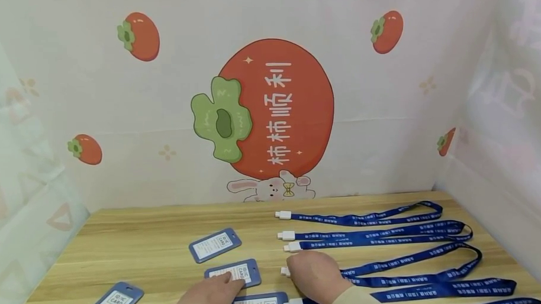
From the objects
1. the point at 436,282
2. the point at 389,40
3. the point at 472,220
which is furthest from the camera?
the point at 472,220

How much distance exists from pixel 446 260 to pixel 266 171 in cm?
46.9

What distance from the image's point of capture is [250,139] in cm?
69.2

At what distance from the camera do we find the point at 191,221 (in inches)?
28.37

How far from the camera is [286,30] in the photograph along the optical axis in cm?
56.9

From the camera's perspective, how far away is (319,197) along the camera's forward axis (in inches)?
31.86

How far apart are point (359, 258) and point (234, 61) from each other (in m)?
0.544

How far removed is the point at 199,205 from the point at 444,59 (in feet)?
2.418

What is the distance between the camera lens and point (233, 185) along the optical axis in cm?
76.2

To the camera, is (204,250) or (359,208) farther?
(359,208)

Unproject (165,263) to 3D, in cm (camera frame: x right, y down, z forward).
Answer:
(-22.8, 27.1, 61.4)

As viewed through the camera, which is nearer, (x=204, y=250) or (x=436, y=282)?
(x=436, y=282)

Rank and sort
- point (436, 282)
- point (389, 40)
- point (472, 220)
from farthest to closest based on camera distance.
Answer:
1. point (472, 220)
2. point (389, 40)
3. point (436, 282)

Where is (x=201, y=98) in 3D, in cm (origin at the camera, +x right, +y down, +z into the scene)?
(-15.4, -13.4, 63.2)

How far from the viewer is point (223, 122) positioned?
2.169ft

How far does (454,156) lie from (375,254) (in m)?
0.395

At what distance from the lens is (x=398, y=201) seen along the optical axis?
0.779 m

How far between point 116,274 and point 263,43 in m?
0.615

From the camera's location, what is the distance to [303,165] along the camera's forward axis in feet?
2.424

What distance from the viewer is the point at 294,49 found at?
59.2cm

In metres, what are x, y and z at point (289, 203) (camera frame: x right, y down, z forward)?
(0.054, 0.161, 0.782)

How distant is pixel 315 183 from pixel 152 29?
1.805ft

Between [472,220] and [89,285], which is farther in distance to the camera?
[472,220]
